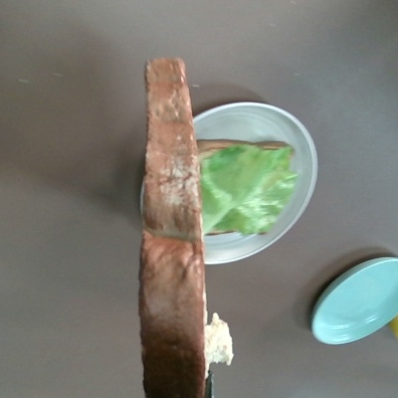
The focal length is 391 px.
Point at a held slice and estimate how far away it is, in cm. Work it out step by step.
Location: (172, 272)
Endpoints: (142, 236), (201, 236)
Size in the image = 201 - 142 = 59 px
Actual size ≈ 1.6 cm
Distance = focal length × actual size / size in the image = 391 × 1.6 / 59 = 10.6 cm
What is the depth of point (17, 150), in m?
0.346
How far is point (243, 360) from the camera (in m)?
0.686
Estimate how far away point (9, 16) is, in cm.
28.5
